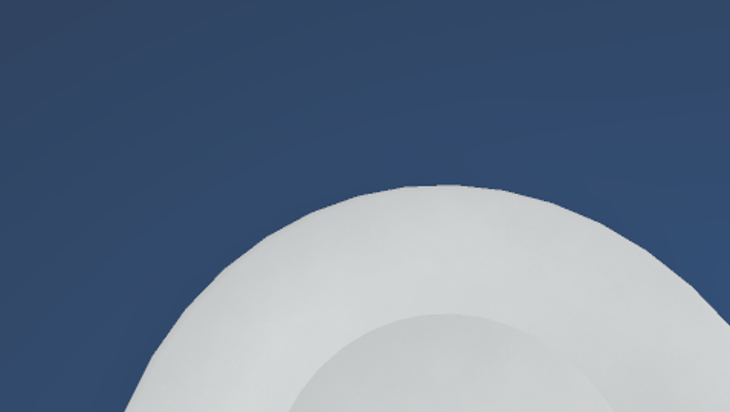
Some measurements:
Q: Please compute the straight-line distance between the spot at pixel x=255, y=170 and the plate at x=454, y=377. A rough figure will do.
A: ~14 cm.
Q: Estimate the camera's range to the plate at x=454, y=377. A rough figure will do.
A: ~24 cm.
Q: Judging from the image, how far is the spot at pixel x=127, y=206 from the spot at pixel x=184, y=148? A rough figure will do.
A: ~4 cm.
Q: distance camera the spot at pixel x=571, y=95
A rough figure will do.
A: ~32 cm.
